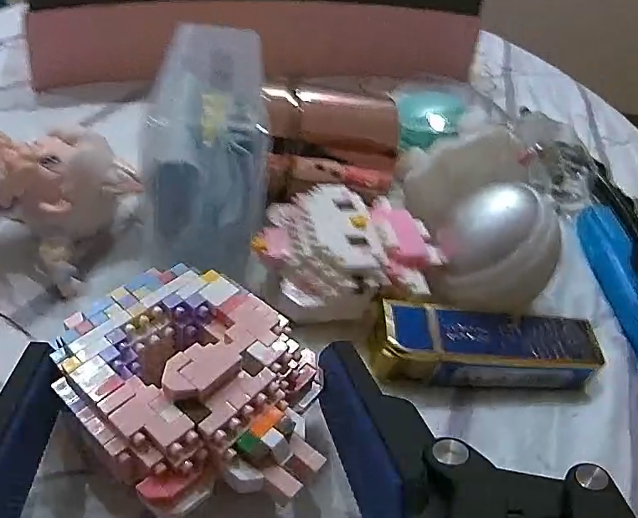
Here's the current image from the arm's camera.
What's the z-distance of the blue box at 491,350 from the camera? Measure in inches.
5.7 inches
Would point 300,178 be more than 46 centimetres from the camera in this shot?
no
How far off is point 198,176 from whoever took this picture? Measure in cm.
12.9 centimetres
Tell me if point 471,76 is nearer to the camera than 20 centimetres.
no
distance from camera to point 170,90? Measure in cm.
13.3 centimetres
